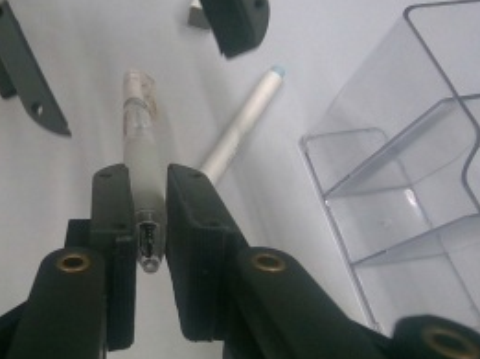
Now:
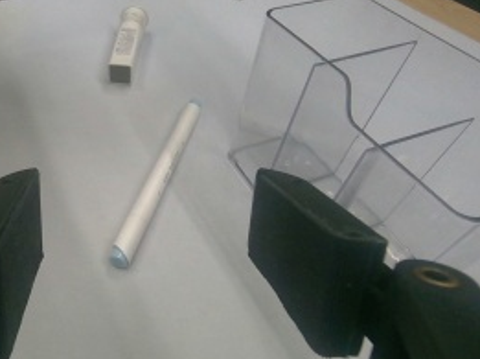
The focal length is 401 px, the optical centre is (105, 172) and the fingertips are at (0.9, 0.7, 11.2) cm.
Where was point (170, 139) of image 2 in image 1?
[242, 113]
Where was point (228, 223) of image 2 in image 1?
[282, 221]
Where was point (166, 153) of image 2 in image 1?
[234, 130]
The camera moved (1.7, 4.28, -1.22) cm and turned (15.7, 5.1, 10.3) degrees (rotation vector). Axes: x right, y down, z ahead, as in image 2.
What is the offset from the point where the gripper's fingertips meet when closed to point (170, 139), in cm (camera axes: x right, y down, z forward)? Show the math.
Match in image 1: (242, 113)
Lens distortion: small
Corrected for the turn = (242, 113) rotated by (-15.7, -5.1, -10.3) degrees = (200, 203)
Parallax in y = 203 - 139 = 64 px
Pixels from centre = 203 - 172 = 31 px
Depth = (focal length * move down - pixels from centre * move ahead) / parallax = (401 * 4.28 - 31 * (-1.22)) / 64 = (1716.28 - (-37.82)) / 64 = 1754.1 / 64 = 27.4 cm
Right of the camera = (x - centre x) * depth / focal length = (170 - 105) * 27.4 / 401 = 4.4 cm
Down from the camera = (y - centre y) * depth / focal length = (139 - 172) * 27.4 / 401 = -2.3 cm
From the fingertips = (right, down, depth) - fingertips = (4.4, -2.3, 27.4) - (0.9, 0.7, 11.2) = (3.5, -3.0, 16.2) cm
Is that point where the fingertips would close? no
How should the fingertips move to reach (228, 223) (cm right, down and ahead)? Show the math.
Match in image 1: (282, 221)
Lens distortion: small
Corrected for the turn = (282, 221) rotated by (-15.7, -5.1, -10.3) degrees = (266, 303)
Parallax in y = 303 - 223 = 80 px
Pixels from centre = 303 - 172 = 131 px
Depth = (focal length * move down - pixels from centre * move ahead) / parallax = (401 * 4.28 - 131 * (-1.22)) / 80 = (1716.28 - (-159.82)) / 80 = 1876.1 / 80 = 23.5 cm
Right of the camera = (x - centre x) * depth / focal length = (228 - 105) * 23.5 / 401 = 7.2 cm
Down from the camera = (y - centre y) * depth / focal length = (223 - 172) * 23.5 / 401 = 3.0 cm
From the fingertips = (right, down, depth) - fingertips = (7.2, 3.0, 23.5) - (0.9, 0.7, 11.2) = (6.3, 2.3, 12.3) cm
Is that point where the fingertips would close? no
